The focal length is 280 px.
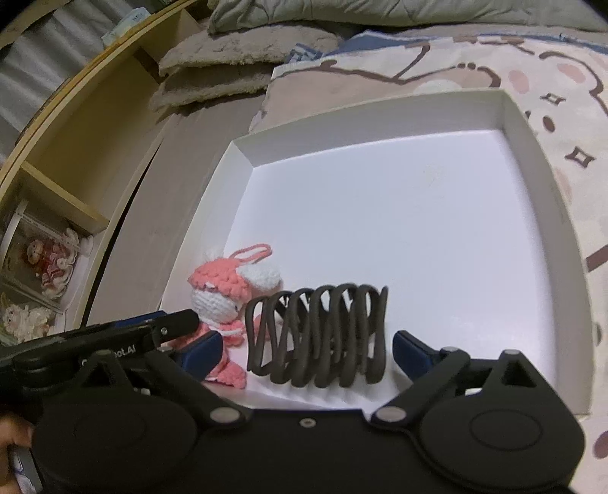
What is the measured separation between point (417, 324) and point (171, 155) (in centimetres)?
57.7

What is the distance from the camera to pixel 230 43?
1.431ft

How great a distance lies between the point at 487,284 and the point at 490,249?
0.093 ft

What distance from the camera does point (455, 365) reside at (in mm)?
76

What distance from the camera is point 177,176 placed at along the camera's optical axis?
1.556 ft

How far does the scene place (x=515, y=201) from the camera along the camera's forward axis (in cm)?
18.3

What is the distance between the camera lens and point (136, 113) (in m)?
0.720

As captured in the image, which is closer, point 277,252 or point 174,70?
point 277,252

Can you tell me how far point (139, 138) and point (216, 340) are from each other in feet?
2.774

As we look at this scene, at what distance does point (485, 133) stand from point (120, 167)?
0.838 metres

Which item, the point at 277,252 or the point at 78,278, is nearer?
the point at 277,252

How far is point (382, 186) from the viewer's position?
249mm

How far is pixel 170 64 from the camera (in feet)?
1.530

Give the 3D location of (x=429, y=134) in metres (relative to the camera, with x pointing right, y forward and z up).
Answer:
(0.123, 0.250, 0.133)

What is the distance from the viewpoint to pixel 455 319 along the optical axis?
0.172m

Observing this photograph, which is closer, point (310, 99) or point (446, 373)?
point (446, 373)

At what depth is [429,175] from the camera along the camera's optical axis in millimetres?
231

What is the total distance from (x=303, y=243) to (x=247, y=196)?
0.117 metres

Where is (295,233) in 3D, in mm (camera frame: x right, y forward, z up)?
(-14, 268, 29)

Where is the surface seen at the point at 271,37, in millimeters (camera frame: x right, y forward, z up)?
(-77, 428, 452)

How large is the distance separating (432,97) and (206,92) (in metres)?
0.538

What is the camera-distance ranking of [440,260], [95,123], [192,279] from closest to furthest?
[440,260] < [192,279] < [95,123]

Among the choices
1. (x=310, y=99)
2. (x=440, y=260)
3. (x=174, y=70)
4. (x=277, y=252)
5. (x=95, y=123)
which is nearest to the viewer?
(x=440, y=260)
